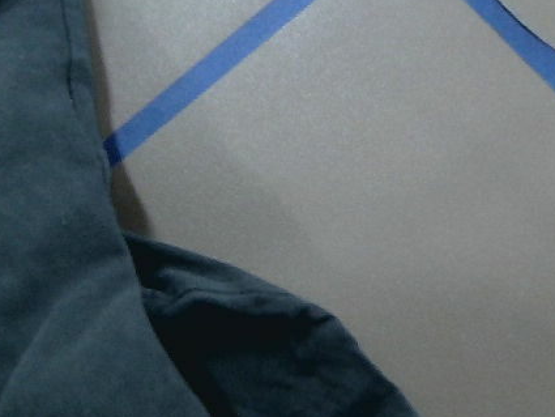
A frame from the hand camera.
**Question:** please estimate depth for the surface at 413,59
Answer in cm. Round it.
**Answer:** approximately 20 centimeters

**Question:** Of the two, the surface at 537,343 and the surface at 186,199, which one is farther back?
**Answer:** the surface at 186,199

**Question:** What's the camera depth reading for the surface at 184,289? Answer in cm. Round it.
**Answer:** approximately 19 centimeters

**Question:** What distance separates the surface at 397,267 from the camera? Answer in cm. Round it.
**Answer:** approximately 18 centimeters

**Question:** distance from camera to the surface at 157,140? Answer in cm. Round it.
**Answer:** approximately 21 centimeters

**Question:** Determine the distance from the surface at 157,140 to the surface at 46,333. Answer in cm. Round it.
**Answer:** approximately 7 centimeters

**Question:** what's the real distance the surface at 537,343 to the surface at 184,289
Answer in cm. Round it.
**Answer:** approximately 11 centimeters

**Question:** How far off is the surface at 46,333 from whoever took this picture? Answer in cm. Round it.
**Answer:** approximately 17 centimeters

